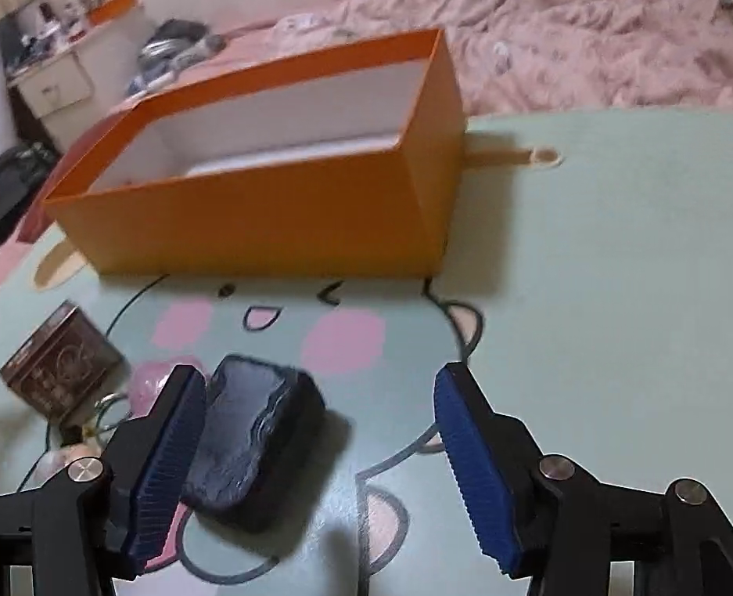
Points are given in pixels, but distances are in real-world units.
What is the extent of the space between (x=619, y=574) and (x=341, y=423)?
0.362 ft

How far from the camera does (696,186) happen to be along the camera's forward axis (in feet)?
0.63

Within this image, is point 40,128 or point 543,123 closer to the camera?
point 543,123

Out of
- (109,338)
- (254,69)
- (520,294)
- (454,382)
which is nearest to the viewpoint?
(454,382)

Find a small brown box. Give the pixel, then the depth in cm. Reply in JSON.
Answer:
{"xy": [62, 368], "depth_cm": 20.0}

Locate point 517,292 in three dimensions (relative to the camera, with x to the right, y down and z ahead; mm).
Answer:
(61, -1, 188)

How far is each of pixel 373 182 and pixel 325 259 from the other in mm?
54

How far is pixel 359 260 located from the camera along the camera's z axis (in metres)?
0.21

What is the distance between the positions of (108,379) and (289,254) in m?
0.12

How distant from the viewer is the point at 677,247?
0.17 metres

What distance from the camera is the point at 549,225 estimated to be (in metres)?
0.21

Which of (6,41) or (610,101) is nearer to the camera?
(610,101)

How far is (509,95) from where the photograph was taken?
0.66 m

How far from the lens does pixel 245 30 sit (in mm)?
1447

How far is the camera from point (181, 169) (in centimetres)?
35.6

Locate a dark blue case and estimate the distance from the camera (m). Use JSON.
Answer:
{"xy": [253, 441], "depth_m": 0.145}

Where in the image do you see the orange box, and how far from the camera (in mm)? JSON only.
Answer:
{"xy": [258, 226], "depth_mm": 209}

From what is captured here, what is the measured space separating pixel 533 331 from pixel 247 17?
1674mm

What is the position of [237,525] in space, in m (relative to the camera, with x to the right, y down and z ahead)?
(-0.039, 0.073, 0.135)

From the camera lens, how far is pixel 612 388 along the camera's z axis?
0.486ft
